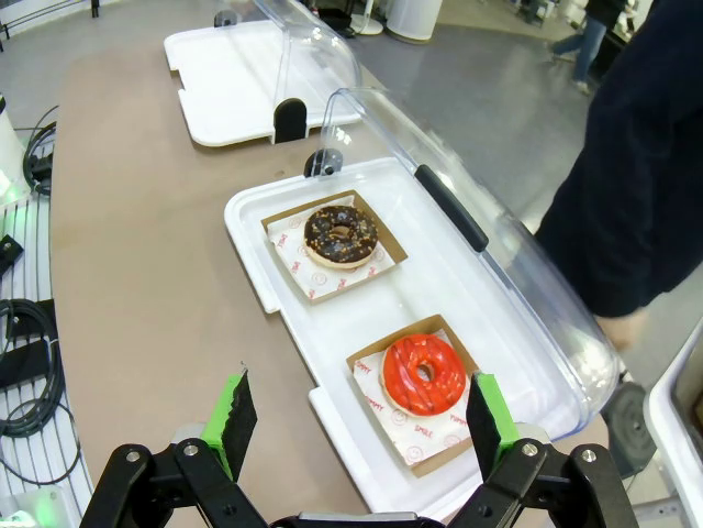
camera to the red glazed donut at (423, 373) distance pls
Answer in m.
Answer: Looks like 0.411 m.
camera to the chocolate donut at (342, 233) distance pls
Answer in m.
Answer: Looks like 0.494 m.
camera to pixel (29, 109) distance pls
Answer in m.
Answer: Looks like 1.654 m.
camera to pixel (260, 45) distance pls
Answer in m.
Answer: Looks like 0.792 m.
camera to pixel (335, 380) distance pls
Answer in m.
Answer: Looks like 0.415 m.
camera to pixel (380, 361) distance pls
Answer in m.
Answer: Looks like 0.423 m.
